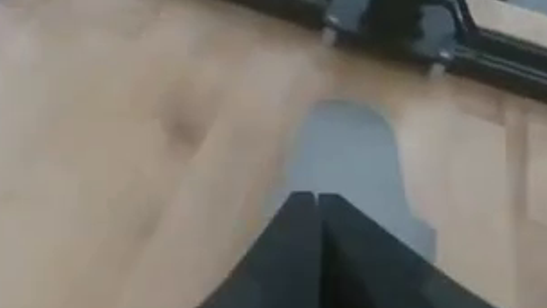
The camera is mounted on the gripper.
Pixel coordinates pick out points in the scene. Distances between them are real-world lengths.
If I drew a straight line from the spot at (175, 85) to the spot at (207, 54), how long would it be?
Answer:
They're about 0.054 m apart.
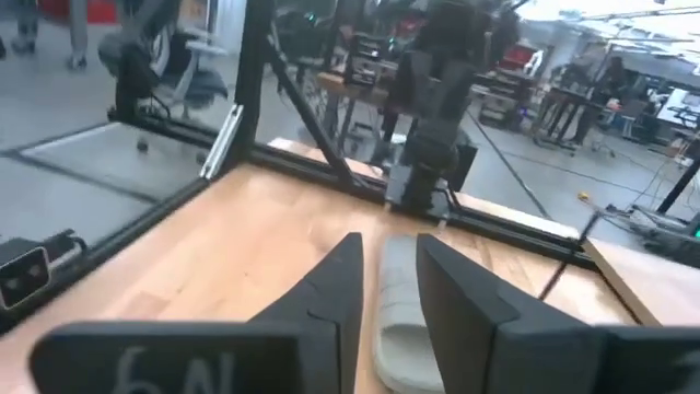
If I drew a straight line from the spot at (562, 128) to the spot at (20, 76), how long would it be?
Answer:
They're about 6.008 m apart.
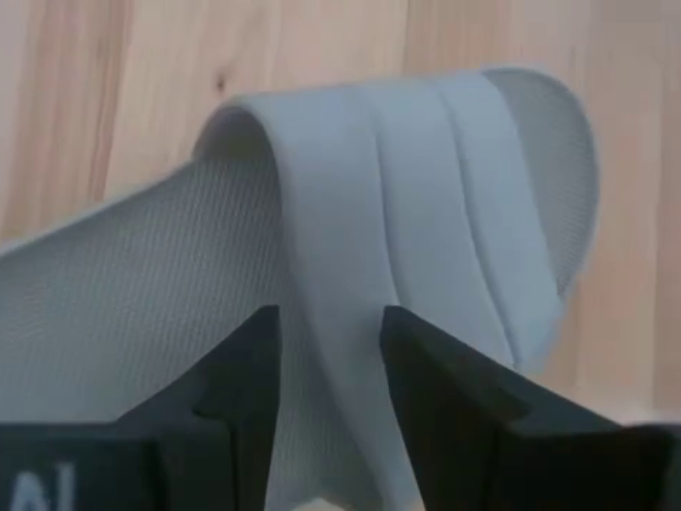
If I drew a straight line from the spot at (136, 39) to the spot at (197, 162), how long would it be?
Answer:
They're about 0.052 m apart.
